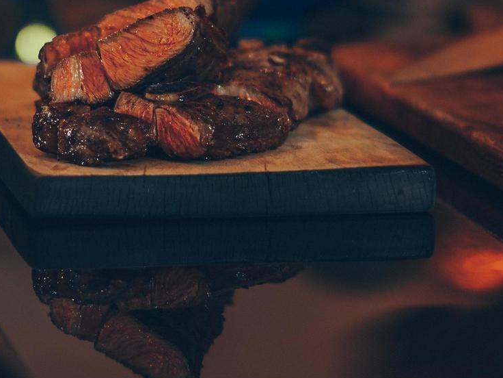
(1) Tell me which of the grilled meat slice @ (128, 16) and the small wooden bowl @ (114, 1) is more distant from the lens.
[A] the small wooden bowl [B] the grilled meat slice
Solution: [A]
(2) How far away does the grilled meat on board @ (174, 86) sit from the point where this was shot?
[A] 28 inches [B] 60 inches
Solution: [A]
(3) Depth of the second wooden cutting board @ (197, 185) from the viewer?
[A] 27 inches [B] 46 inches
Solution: [A]
